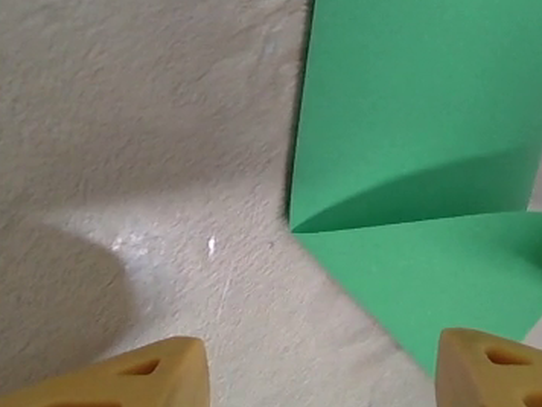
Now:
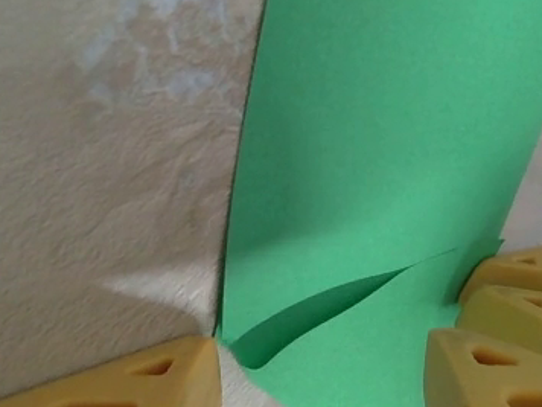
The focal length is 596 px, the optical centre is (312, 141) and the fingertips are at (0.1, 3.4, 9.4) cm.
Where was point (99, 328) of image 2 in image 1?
[204, 166]
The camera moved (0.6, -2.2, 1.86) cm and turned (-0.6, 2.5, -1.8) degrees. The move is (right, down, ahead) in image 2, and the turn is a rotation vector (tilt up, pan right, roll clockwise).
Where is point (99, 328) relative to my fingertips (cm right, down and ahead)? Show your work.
In image 1: (204, 166)
Lens distortion: small
Without the rotation = (204, 166) rotated by (0.6, -2.5, 1.8) degrees = (176, 156)
Parallax in y = 156 - 328 = -172 px
Pixels from centre = 156 - 141 = 15 px
Depth = (focal length × move down - pixels from centre × move ahead) / parallax = (596 × (-2.2) - 15 × 1.86) / (-172) = (-1311.2 - 27.9) / (-172) = -1339.1 / (-172) = 7.8 cm
Right of the camera = (x - centre x) × depth / focal length = (99 - 312) × 7.8 / 596 = -2.8 cm
Down from the camera = (y - centre y) × depth / focal length = (328 - 141) × 7.8 / 596 = 2.4 cm
Offset = (right, down, depth) - fingertips = (-2.8, 2.4, 7.8) - (0.1, 3.4, 9.4) = (-2.9, -1.0, -1.6) cm
Between the fingers? maybe
